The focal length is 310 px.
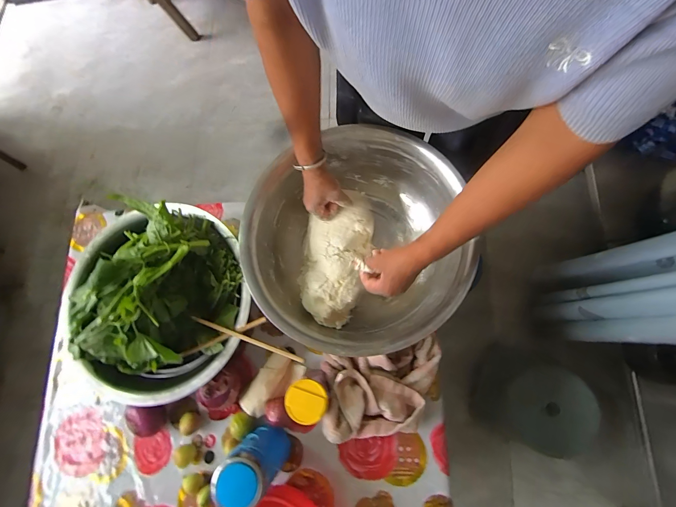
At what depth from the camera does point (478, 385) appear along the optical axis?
1.03 metres

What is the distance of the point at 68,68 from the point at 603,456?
288.1cm

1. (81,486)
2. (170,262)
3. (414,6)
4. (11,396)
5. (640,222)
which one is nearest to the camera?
(414,6)

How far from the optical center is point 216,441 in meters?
0.61

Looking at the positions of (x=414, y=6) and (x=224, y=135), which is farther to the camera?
(x=224, y=135)

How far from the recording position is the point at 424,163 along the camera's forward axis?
0.56m

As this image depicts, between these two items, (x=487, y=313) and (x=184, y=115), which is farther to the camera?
(x=184, y=115)

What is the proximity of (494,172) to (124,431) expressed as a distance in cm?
80.9

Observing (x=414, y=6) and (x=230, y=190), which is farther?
(x=230, y=190)

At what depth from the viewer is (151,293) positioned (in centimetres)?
49.8

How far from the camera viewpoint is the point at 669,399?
3.354ft

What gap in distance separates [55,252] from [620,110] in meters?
1.88

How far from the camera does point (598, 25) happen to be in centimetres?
20.1

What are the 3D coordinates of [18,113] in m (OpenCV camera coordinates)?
(-1.616, -0.706, 1.588)

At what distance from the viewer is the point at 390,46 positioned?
0.27 meters

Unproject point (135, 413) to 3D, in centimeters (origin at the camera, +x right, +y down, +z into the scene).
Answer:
(-36.4, 28.7, 56.5)

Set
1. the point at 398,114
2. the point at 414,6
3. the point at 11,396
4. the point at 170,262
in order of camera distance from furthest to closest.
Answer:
the point at 11,396
the point at 170,262
the point at 398,114
the point at 414,6

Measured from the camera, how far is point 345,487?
22.45 inches

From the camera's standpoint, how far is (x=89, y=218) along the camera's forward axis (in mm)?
747

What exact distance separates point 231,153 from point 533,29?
1408 mm

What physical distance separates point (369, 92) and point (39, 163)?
1.89m

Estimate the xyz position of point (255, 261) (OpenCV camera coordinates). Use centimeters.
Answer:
(-14.8, 1.5, 56.1)

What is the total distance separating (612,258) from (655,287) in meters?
0.14
